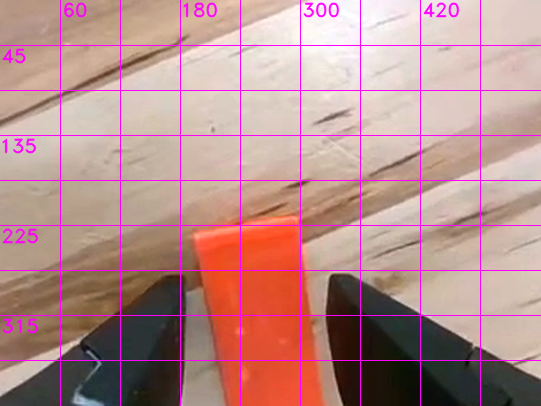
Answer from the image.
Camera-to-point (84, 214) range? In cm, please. 10.9 centimetres
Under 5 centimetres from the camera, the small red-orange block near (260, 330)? no
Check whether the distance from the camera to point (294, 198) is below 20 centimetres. yes
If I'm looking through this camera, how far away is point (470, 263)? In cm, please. 12.7 centimetres
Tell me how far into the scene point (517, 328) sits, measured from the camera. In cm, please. 13.2 centimetres
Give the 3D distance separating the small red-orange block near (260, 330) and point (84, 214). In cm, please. 4.3 centimetres
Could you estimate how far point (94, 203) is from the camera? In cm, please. 10.9 centimetres
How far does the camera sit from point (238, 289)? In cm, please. 11.1 centimetres
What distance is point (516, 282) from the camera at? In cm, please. 13.0 centimetres
